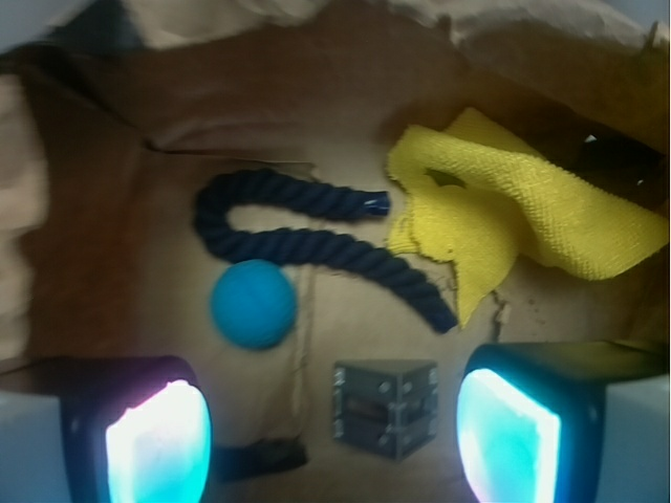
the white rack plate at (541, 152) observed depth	Not visible.
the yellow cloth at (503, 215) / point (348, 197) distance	9 centimeters.
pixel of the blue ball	(253, 304)
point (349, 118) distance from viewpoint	22 centimeters.
